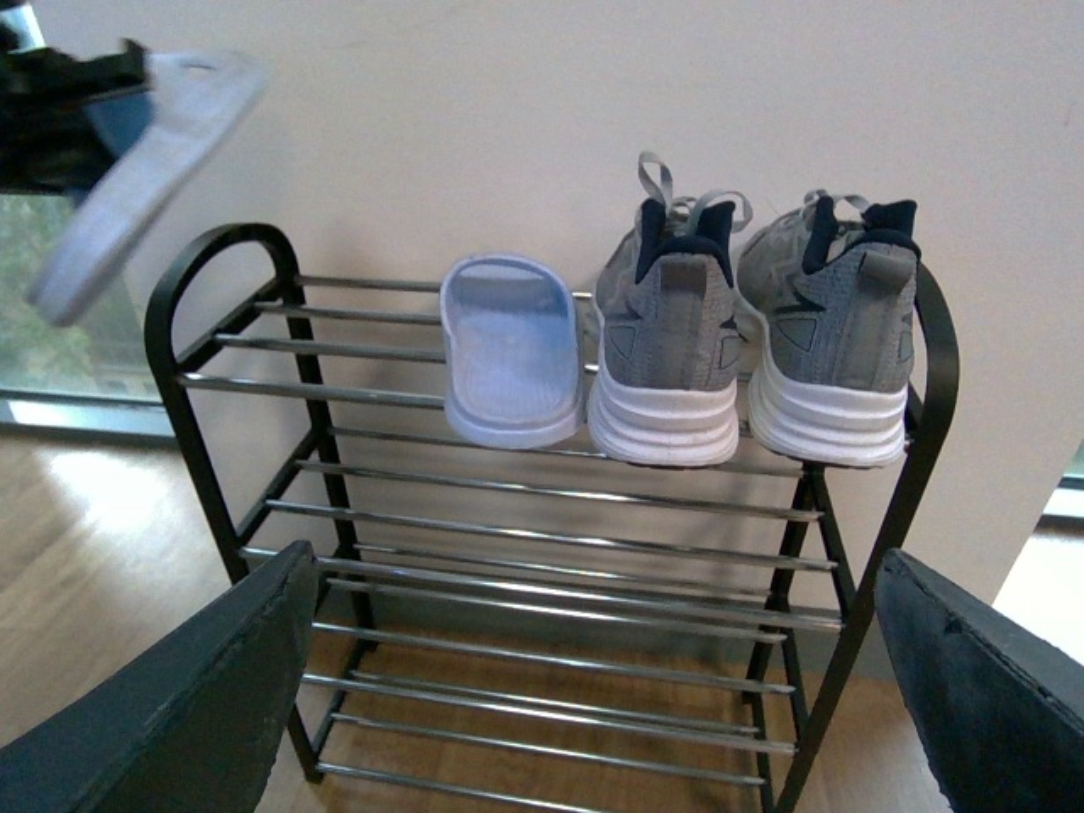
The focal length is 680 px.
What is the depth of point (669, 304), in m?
0.326
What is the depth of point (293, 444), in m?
0.706
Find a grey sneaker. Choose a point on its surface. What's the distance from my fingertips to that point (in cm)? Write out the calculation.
Where the fingertips would meet: at (595, 566), depth ≈ 10.0 cm
Grey sneaker: at (825, 287), depth ≈ 31.9 cm
Ahead = object depth − fingertip depth = 31.9 − 10.0 = 21.9 cm
Right of the fingertips ≈ 12.6 cm
Down from the fingertips ≈ -8.3 cm
Straight-line distance = √(ahead² + right² + down²) = √(21.9² + 12.6² + (-8.3)²) = 26.6 cm
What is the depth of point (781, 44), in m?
0.460
